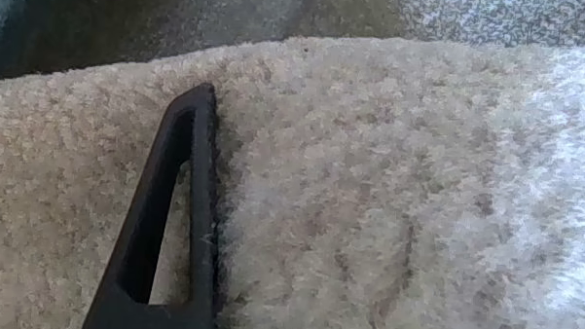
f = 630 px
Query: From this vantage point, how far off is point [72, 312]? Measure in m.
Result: about 0.126 meters
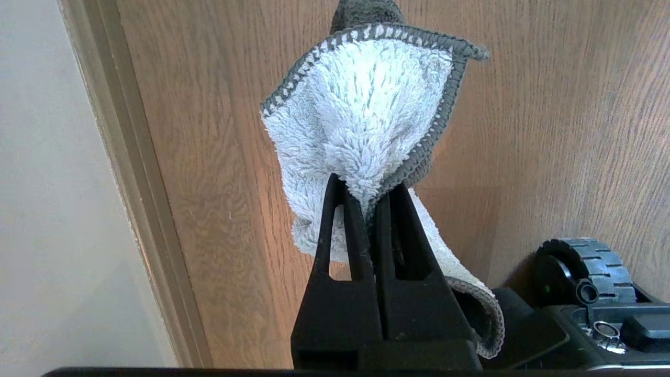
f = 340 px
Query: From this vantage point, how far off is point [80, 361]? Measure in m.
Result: about 0.363 meters
